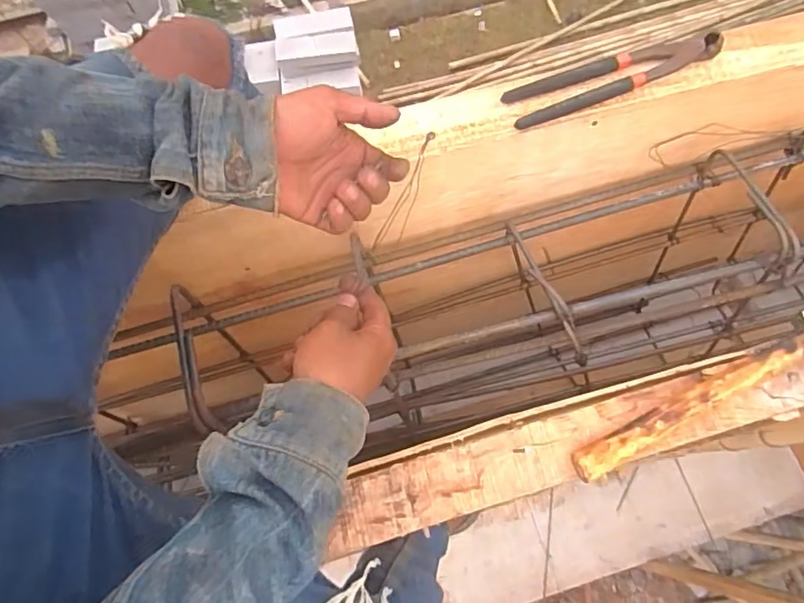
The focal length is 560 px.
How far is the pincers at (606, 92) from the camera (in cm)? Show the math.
Endpoints: (507, 103), (717, 31)
True size ≈ 21.4 cm
Size in the image = √((717 - 507)² + (103 - 31)²) = 222 px
Depth = focal length × true size / size in the image = 560 × 21.4 / 222 = 54.0 cm
